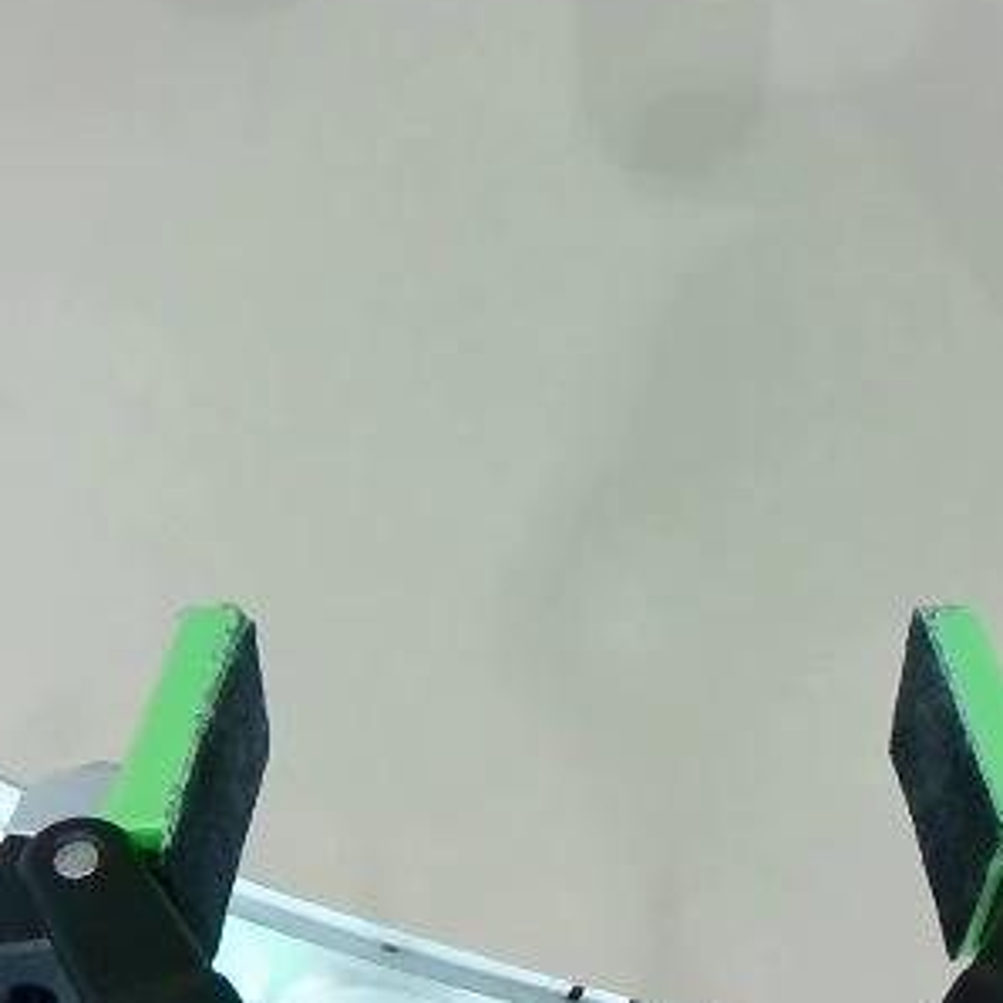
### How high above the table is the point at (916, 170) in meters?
About 0.000 m

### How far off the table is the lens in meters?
About 0.337 m

